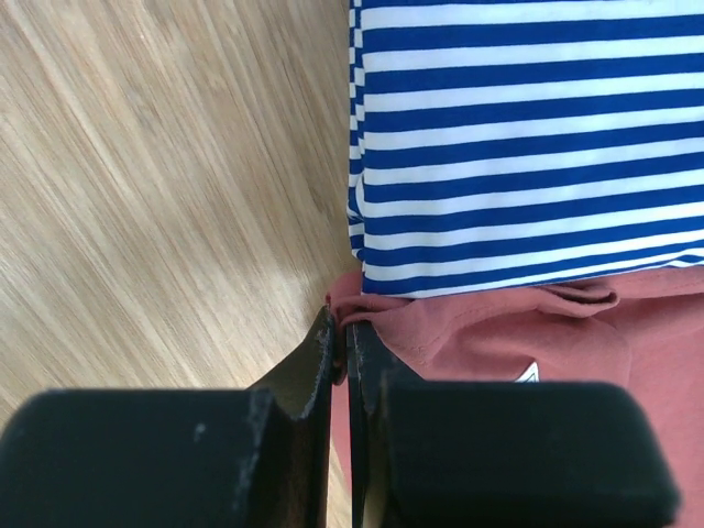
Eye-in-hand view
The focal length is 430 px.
> Which of the two, the point at (655, 398) or the point at (606, 347), is further from the camera? Tell me briefly.
The point at (655, 398) lies farther out.
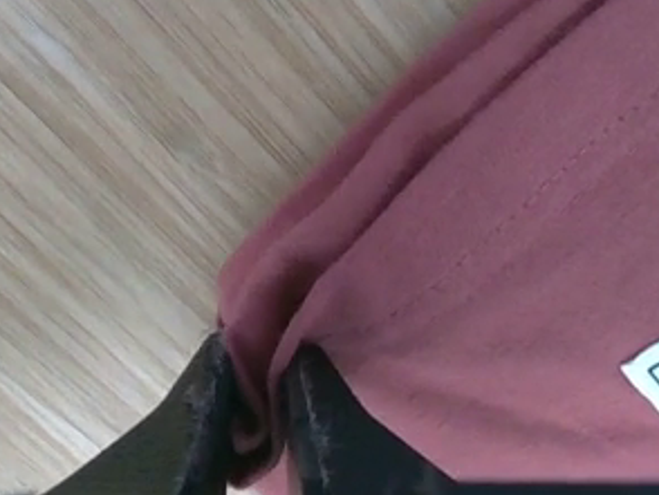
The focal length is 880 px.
> Which of the two, the point at (7, 334) or the point at (368, 460), is further from the camera? Tell me briefly.
The point at (7, 334) lies farther out.
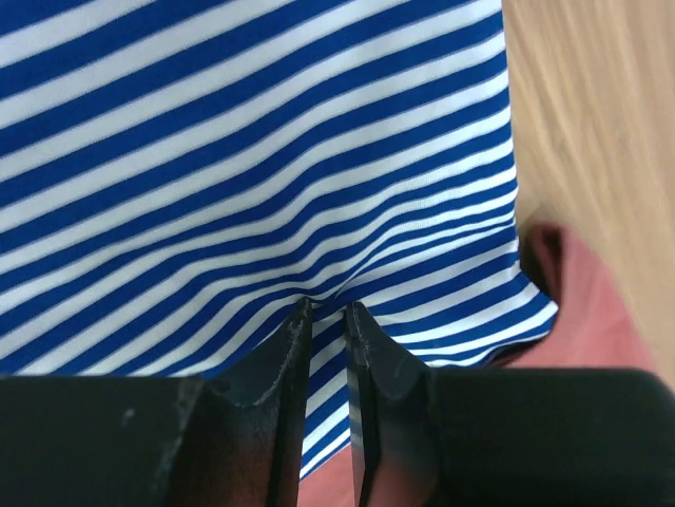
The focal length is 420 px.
> Which of the two, the point at (479, 285) or the point at (181, 93), is further from the camera? Tell me briefly.
The point at (479, 285) lies farther out.
